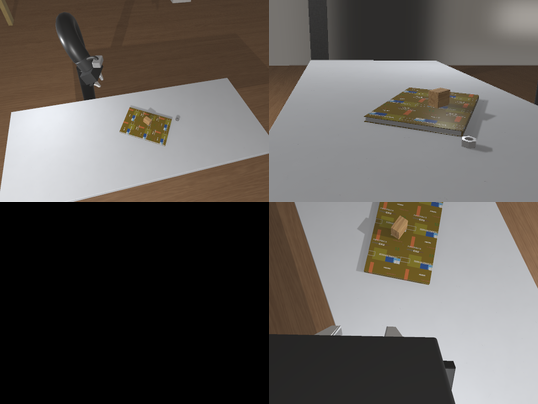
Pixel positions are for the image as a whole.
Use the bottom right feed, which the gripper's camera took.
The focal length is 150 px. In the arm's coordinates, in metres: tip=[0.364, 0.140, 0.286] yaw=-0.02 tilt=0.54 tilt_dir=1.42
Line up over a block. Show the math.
Block: pixel (399, 227)
Going straight down, the gripper lands at: (383, 325)
Gap right in the image ≈ 0.032 m
Gap up in the image ≈ 0.232 m
Image right, in the arm's axes = (cos(yaw), sin(yaw)) = (cos(-0.02), sin(-0.02)) = (1.000, -0.020)
Image up, in the arm's axes = (-sin(yaw), cos(yaw)) = (0.020, 1.000)
Move = gap right × image right + gap up × image up = 0.032 × (1.000, -0.020) + 0.232 × (0.020, 1.000) = (0.037, 0.231) m
Target = tip + move = (0.364, 0.140) + (0.037, 0.231) = (0.401, 0.371) m
Length of the move = √(0.037² + 0.231²) = 0.234 m
Lined up before moving (within 0.02 m)? 0.234 ≥ 0.02, so no
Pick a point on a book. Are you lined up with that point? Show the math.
Book: pixel (411, 245)
Going straight down, the gripper lands at: (383, 325)
Gap right in the image ≈ 0.064 m
Gap up in the image ≈ 0.204 m
Image right, in the arm's axes = (cos(yaw), sin(yaw)) = (cos(-0.02), sin(-0.02)) = (1.000, -0.020)
Image up, in the arm's axes = (-sin(yaw), cos(yaw)) = (0.020, 1.000)
Move = gap right × image right + gap up × image up = 0.064 × (1.000, -0.020) + 0.204 × (0.020, 1.000) = (0.068, 0.203) m
Target = tip + move = (0.364, 0.140) + (0.068, 0.203) = (0.432, 0.343) m
Length of the move = √(0.068² + 0.203²) = 0.214 m
Lined up (within 0.02 m)? 0.214 ≥ 0.02, so no
